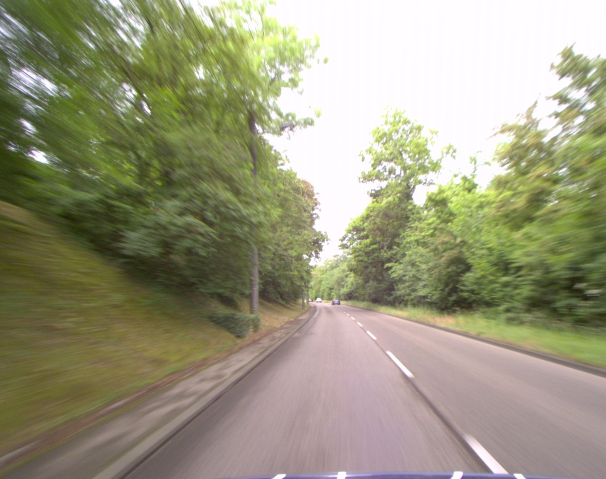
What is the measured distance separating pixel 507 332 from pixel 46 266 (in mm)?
12901

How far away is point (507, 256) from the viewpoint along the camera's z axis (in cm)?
1238

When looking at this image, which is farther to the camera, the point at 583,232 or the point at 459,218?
the point at 459,218

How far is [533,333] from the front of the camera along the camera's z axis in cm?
934

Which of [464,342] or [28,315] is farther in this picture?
[464,342]

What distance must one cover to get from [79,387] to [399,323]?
1789 cm

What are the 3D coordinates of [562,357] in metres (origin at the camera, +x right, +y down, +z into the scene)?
(5.69, 2.53, 6.58)

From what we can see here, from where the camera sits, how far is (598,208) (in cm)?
917

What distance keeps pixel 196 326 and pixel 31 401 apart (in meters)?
6.73

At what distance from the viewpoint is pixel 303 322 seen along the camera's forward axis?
21.8 m

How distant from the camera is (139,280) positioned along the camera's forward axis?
38.9ft

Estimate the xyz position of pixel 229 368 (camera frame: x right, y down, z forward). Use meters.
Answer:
(-1.69, 3.04, 7.96)

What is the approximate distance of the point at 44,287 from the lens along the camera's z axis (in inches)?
296

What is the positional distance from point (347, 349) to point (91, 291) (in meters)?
7.09

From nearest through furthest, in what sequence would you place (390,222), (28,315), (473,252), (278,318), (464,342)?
1. (28,315)
2. (464,342)
3. (473,252)
4. (278,318)
5. (390,222)

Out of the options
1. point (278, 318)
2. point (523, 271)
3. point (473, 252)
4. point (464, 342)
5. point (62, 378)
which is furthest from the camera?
point (278, 318)

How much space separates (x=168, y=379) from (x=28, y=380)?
216cm

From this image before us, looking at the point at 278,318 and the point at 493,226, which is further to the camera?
the point at 278,318

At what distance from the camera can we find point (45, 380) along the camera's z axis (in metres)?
4.90

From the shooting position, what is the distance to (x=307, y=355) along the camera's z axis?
9783 mm

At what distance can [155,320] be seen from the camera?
9.51 metres

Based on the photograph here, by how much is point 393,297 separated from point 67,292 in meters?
30.4

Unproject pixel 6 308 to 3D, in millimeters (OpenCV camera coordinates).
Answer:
(-4776, 1180, 6117)
